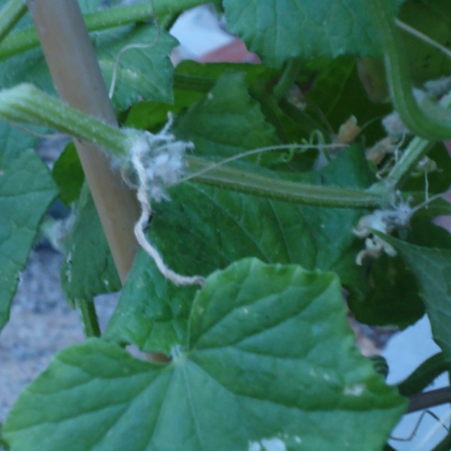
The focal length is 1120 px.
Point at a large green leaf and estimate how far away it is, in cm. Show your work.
Location: (201, 252)
Opposite edges: (105, 333), (284, 202)
Size in pixels = sqrt((284 - 105)^2 + (333 - 202)^2) = 222 px
Physical size: about 9.2 cm
Distance = focal length * physical size / size in pixels = 1120 * 9.2 / 222 = 46.4 cm
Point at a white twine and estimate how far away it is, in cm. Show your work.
Location: (152, 183)
Opposite edges: (168, 116), (168, 279)
Size in pixels = 279 - 116 = 163 px
Physical size: about 6.0 cm
Distance = focal length * physical size / size in pixels = 1120 * 6.0 / 163 = 41.2 cm
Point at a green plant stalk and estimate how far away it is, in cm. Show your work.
Location: (279, 186)
Opposite edges: (188, 168), (380, 204)
Size in pixels = sqrt((380 - 188)^2 + (204 - 168)^2) = 195 px
Physical size: about 7.8 cm
Distance = focal length * physical size / size in pixels = 1120 * 7.8 / 195 = 44.8 cm
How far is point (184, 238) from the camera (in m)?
0.459
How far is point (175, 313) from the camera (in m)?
0.437
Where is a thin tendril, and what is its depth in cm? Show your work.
Location: (260, 151)
Opposite edges: (179, 181), (347, 145)
Size in pixels = sqrt((347 - 179)^2 + (181 - 145)^2) = 172 px
Physical size: about 7.2 cm
Distance = focal length * physical size / size in pixels = 1120 * 7.2 / 172 = 46.9 cm
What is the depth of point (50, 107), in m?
0.394
